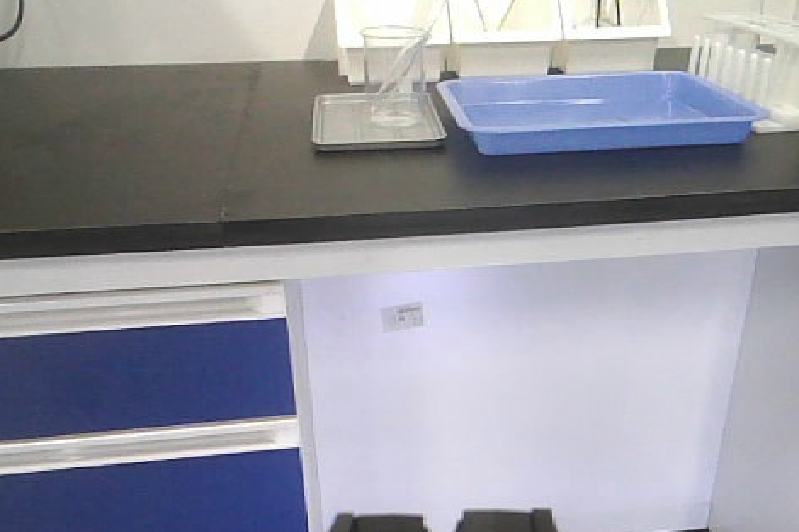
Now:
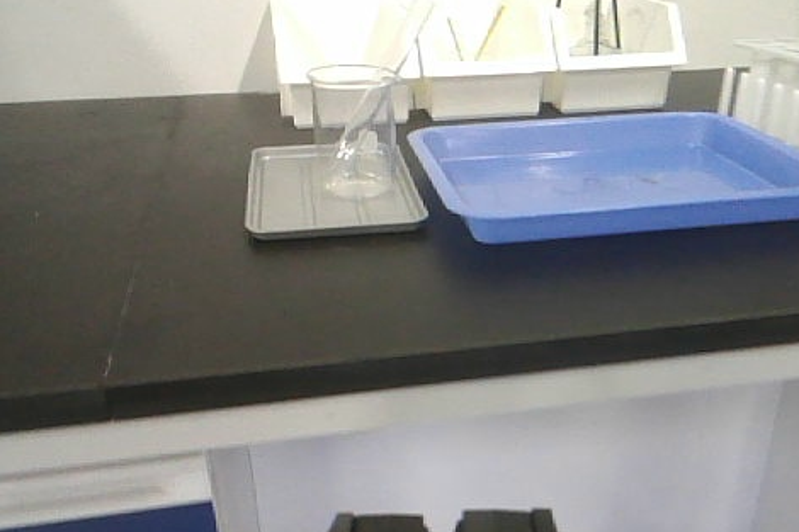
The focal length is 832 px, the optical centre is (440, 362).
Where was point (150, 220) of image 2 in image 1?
[242, 137]
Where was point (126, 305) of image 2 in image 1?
[231, 182]
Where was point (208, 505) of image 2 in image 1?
[283, 320]
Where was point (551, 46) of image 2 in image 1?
[558, 19]
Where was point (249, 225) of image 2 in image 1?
[314, 140]
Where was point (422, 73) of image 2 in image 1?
[452, 40]
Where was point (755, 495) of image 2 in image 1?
[727, 406]
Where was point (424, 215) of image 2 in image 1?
[443, 135]
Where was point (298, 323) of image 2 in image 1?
[349, 194]
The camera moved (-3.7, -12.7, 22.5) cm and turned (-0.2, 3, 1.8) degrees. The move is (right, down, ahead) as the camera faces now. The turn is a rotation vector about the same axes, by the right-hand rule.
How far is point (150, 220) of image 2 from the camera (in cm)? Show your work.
In image 1: (242, 137)
Lens distortion: small
Corrected for the turn = (242, 137) rotated by (0.2, -3, -1.8) degrees = (188, 138)
Shift in y = 138 - 220 = -82 px
Pixels from centre = 138 - 362 = -224 px
Depth = (focal length × move down - pixels from centre × move ahead) / shift = (832 × (-12.7) - (-224) × 22.5) / (-82) = (-10566.4 - (-5040)) / (-82) = -5526.4 / (-82) = 67.4 cm
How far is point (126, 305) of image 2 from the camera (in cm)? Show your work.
In image 1: (231, 182)
Lens distortion: small
Corrected for the turn = (231, 182) rotated by (0.2, -3, -1.8) degrees = (178, 184)
Shift in y = 184 - 305 = -121 px
Pixels from centre = 184 - 362 = -178 px
Depth = (focal length × move down - pixels from centre × move ahead) / shift = (832 × (-12.7) - (-178) × 22.5) / (-121) = (-10566.4 - (-4005)) / (-121) = -6561.4 / (-121) = 54.2 cm
